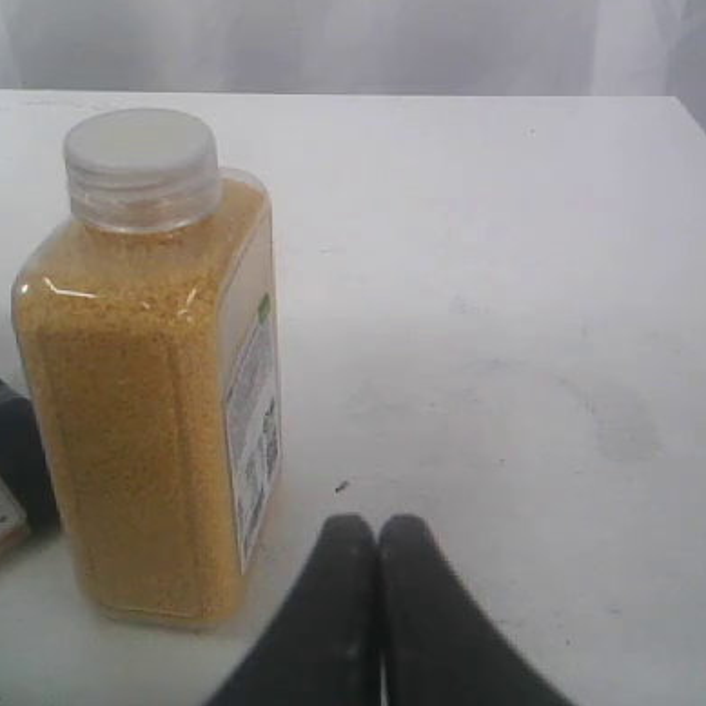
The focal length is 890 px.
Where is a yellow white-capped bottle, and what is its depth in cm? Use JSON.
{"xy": [155, 389], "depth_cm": 24.1}
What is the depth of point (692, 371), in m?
0.423
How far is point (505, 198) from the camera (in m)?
0.565
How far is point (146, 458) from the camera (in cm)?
25.6
